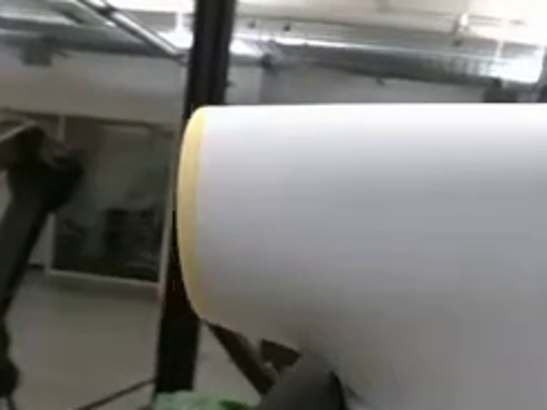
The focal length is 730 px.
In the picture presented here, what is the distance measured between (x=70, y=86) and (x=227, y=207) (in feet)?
18.48

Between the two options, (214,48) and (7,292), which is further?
(7,292)

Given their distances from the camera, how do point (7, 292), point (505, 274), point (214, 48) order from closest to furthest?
point (505, 274), point (214, 48), point (7, 292)

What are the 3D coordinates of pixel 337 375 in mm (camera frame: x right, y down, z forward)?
(8, 22, 91)

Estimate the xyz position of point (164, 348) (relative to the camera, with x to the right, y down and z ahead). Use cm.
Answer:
(-11.1, 15.3, 78.5)

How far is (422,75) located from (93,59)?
235.6cm

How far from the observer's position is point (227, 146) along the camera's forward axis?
0.08 m

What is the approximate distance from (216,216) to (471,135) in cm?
3.0

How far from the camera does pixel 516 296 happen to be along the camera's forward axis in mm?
78

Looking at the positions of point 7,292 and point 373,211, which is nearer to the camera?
point 373,211

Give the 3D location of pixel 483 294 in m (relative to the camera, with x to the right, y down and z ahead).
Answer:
(0.023, 0.010, 0.078)

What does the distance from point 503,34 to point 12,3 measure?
3.28m

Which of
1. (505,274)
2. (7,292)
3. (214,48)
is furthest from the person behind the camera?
(7,292)

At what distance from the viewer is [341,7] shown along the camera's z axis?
16.157ft

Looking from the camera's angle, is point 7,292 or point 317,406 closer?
point 317,406

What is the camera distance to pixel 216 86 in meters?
0.77

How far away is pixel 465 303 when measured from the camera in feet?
0.26

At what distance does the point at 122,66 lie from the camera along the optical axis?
5507mm

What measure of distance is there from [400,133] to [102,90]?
5.61 m

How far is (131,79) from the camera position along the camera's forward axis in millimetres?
5518

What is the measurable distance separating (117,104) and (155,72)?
13.93 inches

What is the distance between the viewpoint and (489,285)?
0.08 m

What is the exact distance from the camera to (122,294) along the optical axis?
18.859ft
